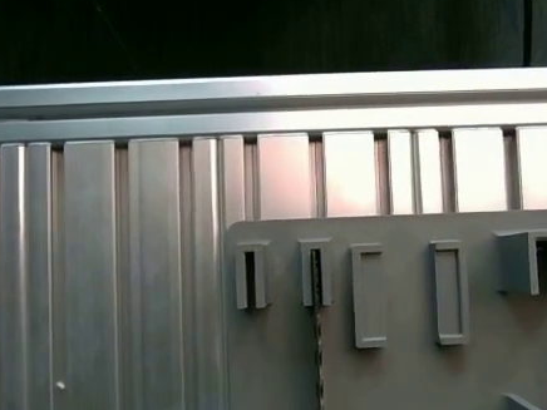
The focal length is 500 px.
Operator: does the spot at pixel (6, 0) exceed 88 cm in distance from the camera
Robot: Yes.
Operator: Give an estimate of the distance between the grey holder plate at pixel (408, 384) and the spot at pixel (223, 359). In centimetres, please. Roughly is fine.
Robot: 11 cm.
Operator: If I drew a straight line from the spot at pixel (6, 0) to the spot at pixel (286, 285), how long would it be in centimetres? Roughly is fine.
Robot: 127 cm.
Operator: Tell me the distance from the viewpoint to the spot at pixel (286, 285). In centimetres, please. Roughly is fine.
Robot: 29 cm.
